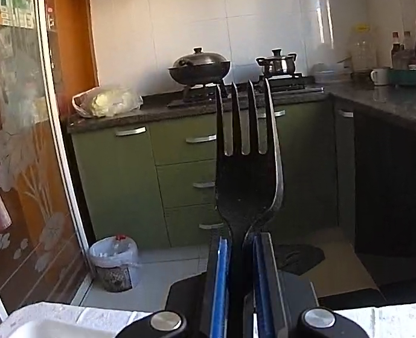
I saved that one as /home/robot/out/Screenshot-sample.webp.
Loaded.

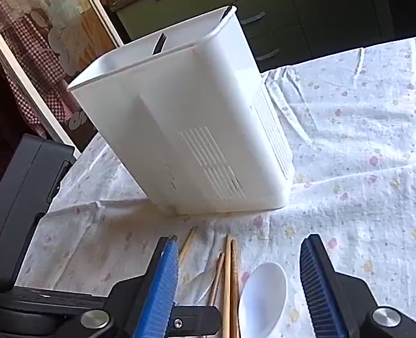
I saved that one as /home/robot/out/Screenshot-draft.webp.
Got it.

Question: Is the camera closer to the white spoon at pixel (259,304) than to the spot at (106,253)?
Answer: Yes

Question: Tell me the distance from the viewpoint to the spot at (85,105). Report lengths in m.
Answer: Approx. 0.29 m

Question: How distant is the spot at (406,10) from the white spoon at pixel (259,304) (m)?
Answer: Approx. 1.37 m

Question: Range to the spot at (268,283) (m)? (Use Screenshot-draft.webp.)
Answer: Approx. 0.25 m

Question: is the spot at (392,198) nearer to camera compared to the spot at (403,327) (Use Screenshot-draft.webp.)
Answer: No

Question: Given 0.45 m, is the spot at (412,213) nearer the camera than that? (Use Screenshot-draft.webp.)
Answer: Yes

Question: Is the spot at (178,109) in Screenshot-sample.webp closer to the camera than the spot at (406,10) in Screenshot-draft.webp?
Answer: No

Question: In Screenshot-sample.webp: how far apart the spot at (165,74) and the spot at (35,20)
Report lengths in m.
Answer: Approx. 0.89 m

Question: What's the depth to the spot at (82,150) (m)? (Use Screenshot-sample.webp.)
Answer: Approx. 1.75 m

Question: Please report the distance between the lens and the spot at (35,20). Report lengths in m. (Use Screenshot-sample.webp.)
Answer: Approx. 1.48 m

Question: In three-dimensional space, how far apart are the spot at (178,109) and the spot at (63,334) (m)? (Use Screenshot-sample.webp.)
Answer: Approx. 1.39 m

